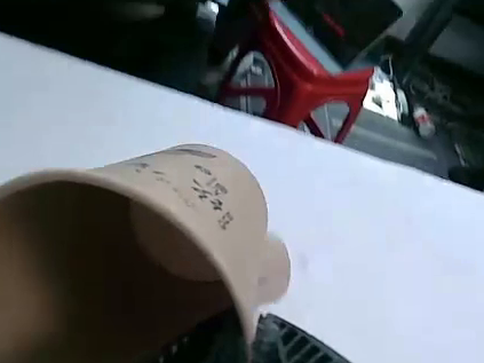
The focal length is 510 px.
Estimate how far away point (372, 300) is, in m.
0.46
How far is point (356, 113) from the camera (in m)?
1.48
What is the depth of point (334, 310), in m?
0.43
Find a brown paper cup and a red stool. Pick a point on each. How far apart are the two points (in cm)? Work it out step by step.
Brown paper cup: pixel (79, 271), depth ≈ 16.8 cm
Red stool: pixel (306, 86), depth ≈ 124.7 cm
Offset in the image plane ≈ 40.3 cm
Depth offset = 124.7 − 16.8 = 107.9 cm
Total distance = √(offset in the image plane² + depth offset²) = √(40.3² + 107.9²) = 115.2 cm
